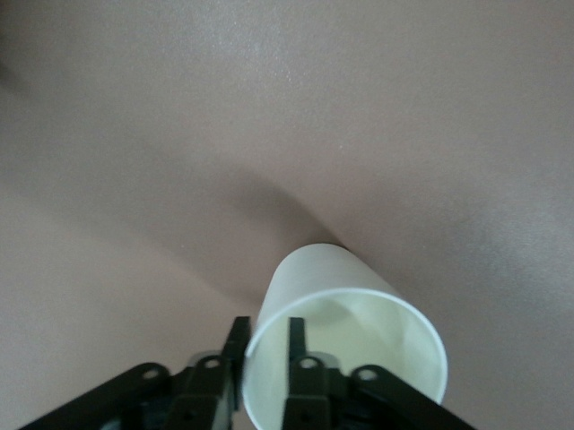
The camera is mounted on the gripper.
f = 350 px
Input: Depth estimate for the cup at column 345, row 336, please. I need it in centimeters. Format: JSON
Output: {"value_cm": 20.1}
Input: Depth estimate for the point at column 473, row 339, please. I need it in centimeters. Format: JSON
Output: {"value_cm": 21.2}
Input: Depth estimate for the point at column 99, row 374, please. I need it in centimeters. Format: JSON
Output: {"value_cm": 24.7}
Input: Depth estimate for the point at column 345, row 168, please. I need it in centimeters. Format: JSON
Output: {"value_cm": 19.4}
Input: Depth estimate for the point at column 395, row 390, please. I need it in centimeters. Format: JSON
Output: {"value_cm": 10.3}
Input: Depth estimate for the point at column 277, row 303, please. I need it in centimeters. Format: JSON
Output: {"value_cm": 13.4}
